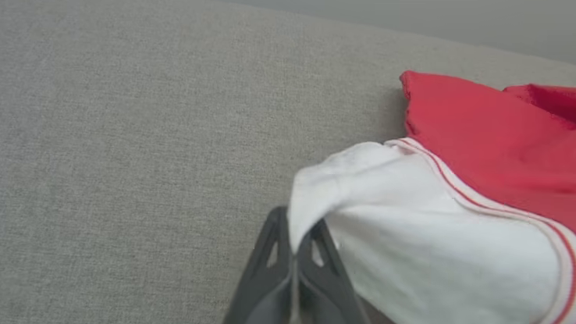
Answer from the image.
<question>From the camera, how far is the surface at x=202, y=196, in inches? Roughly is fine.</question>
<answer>roughly 10 in</answer>
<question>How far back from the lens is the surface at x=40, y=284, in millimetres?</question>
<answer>roughly 196 mm</answer>
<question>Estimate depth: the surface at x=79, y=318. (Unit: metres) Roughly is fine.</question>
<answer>roughly 0.19 m</answer>
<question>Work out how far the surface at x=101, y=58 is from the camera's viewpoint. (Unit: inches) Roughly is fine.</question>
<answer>roughly 12 in</answer>
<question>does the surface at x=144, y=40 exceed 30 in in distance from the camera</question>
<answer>no</answer>
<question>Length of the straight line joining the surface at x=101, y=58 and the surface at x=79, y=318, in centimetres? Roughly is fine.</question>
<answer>roughly 21 cm</answer>
